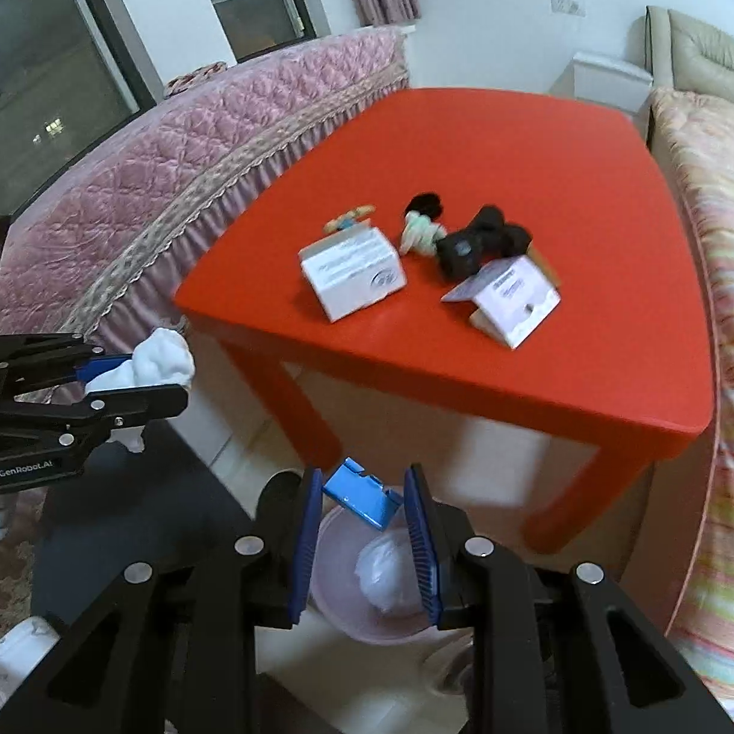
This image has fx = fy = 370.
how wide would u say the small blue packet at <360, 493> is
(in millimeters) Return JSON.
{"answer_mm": 15}
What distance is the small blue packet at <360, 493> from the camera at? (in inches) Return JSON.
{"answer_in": 4.8}
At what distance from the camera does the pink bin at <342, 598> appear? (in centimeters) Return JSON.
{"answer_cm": 49.5}
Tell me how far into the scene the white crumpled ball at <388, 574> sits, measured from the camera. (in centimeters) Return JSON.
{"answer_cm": 58.2}
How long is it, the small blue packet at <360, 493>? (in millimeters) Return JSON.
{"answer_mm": 25}
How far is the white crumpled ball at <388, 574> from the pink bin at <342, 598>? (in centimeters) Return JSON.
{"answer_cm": 11.5}
